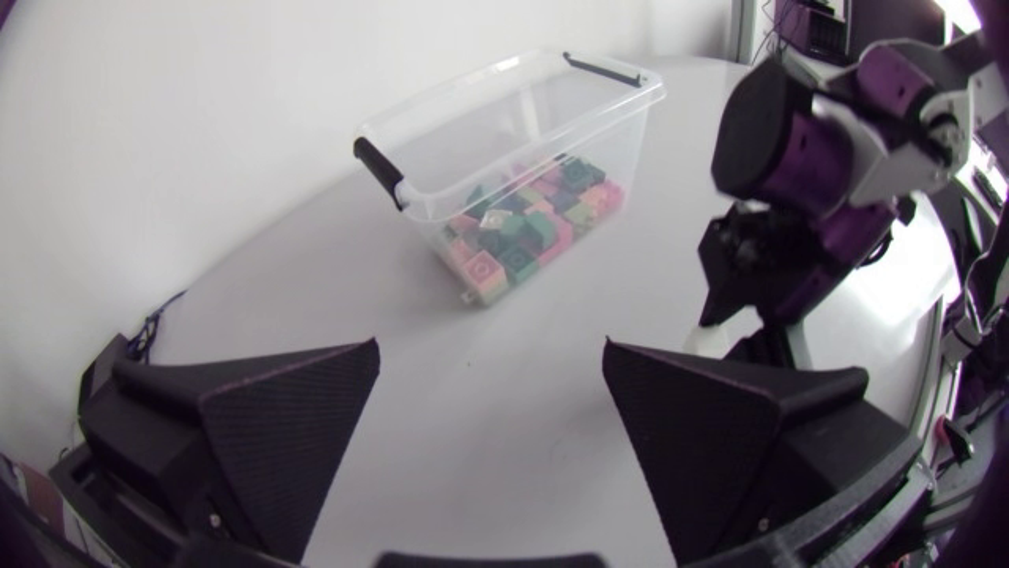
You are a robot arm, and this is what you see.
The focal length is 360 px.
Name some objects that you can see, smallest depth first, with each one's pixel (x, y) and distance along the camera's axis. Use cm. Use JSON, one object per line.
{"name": "colorful toy building block", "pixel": [476, 201], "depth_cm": 24.0}
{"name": "clear plastic storage box", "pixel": [502, 168], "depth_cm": 24.2}
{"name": "colorful toy building block", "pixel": [461, 224], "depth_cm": 27.4}
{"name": "colorful toy building block", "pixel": [495, 218], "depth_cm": 29.2}
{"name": "colorful toy building block", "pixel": [459, 251], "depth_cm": 29.4}
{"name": "colorful toy building block", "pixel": [492, 242], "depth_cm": 31.1}
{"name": "colorful toy building block", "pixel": [514, 224], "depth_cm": 31.3}
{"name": "colorful toy building block", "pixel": [577, 177], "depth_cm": 32.0}
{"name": "colorful toy building block", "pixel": [483, 273], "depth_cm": 33.4}
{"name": "colorful toy building block", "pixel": [563, 201], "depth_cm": 33.4}
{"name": "colorful toy building block", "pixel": [543, 229], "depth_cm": 34.7}
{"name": "colorful toy building block", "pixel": [519, 264], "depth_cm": 36.1}
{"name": "colorful toy building block", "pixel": [598, 198], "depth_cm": 37.3}
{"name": "colorful toy building block", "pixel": [580, 215], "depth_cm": 37.4}
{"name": "colorful toy building block", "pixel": [565, 235], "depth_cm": 38.4}
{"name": "colorful toy building block", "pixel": [615, 194], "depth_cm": 39.4}

